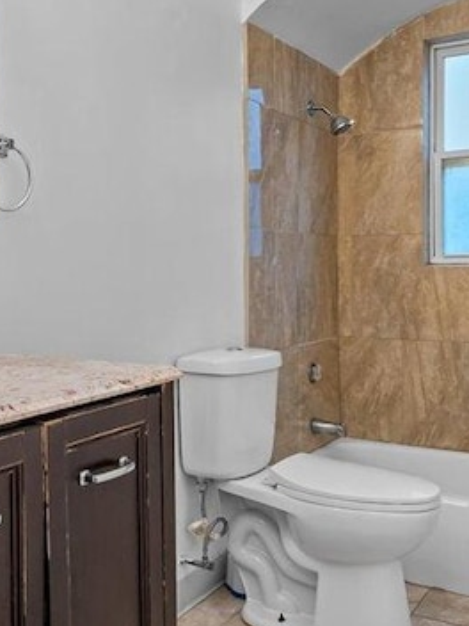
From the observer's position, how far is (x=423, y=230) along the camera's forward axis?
3539mm

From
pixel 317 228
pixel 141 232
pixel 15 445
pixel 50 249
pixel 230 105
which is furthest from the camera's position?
pixel 317 228

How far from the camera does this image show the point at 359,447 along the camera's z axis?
11.6ft

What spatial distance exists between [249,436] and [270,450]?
0.46ft

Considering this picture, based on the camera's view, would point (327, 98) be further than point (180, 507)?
Yes

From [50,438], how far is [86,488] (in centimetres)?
12

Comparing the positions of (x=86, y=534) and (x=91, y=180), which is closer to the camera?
(x=86, y=534)

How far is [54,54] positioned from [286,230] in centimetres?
143

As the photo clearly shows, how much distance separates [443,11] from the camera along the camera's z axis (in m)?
3.48

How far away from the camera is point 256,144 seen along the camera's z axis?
2.97 m

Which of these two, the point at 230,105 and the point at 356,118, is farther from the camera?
the point at 356,118

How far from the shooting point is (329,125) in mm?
3613

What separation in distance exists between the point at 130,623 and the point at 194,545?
1408 millimetres

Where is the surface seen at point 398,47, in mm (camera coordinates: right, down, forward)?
(690, -1128, 3566)

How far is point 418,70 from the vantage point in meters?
3.53

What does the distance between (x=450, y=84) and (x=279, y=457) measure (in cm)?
175

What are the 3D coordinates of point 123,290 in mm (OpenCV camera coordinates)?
(-317, -60, 2256)

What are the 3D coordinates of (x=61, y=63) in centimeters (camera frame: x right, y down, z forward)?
(-44, -62, 202)

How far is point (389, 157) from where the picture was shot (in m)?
3.60

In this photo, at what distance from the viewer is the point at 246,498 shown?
2.61 metres

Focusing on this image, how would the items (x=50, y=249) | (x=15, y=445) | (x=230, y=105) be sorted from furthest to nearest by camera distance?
(x=230, y=105), (x=50, y=249), (x=15, y=445)

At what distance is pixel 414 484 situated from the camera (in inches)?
95.2

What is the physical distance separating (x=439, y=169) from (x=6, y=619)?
117 inches
